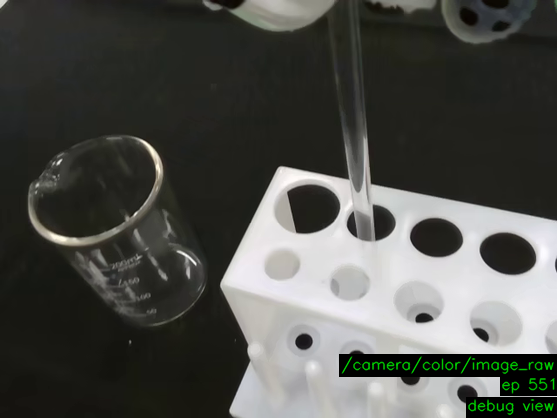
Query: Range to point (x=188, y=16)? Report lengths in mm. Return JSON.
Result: {"value_mm": 512}
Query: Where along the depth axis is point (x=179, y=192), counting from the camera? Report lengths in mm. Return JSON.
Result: {"value_mm": 380}
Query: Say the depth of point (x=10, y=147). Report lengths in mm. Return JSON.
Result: {"value_mm": 435}
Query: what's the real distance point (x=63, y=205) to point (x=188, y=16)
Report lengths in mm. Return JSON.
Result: {"value_mm": 293}
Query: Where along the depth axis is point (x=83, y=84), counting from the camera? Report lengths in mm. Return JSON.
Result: {"value_mm": 471}
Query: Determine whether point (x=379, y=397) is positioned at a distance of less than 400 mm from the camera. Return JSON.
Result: {"value": true}
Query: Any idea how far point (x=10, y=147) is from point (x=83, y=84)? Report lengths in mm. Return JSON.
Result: {"value_mm": 84}
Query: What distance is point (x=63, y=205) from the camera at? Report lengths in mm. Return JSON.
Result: {"value_mm": 285}
